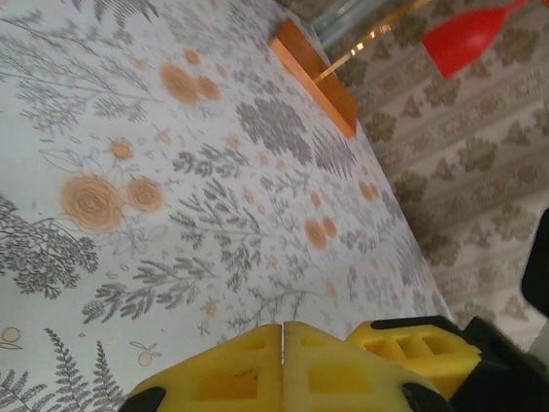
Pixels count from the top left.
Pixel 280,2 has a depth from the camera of 731 millimetres.
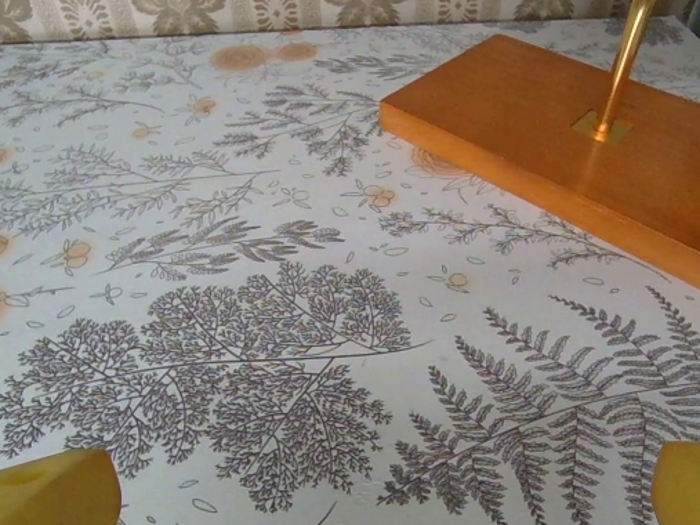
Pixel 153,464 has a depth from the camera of 182 millimetres.
